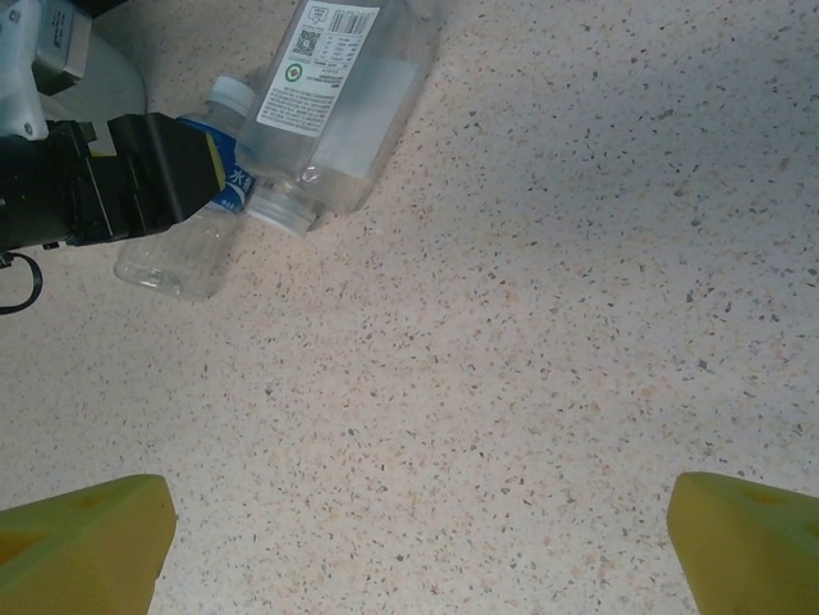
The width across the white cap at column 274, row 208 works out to 0.021 m.
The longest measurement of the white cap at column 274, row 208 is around 0.041 m.
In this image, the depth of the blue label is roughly 0.335 m.
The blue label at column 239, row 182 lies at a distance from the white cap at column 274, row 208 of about 0.037 m.
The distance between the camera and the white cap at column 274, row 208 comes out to 0.320 m.
